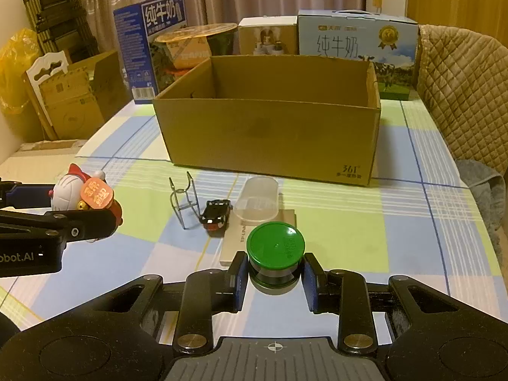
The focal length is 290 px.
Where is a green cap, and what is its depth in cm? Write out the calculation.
Pixel: (276, 246)
Edges: (246, 245), (304, 245)
Apparent size = 304 − 246 = 58 px
Real size ≈ 2.6 cm
Depth = focal length × real size / apparent size = 290 × 2.6 / 58 = 13.0 cm
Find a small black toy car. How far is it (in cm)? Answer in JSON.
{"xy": [215, 217], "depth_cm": 35.1}
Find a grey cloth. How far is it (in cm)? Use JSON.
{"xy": [485, 183], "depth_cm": 67.8}
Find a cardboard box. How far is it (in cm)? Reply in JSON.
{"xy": [289, 116], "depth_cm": 35.7}
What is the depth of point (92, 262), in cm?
32.2
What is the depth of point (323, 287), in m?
0.096
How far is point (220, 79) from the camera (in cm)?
56.3
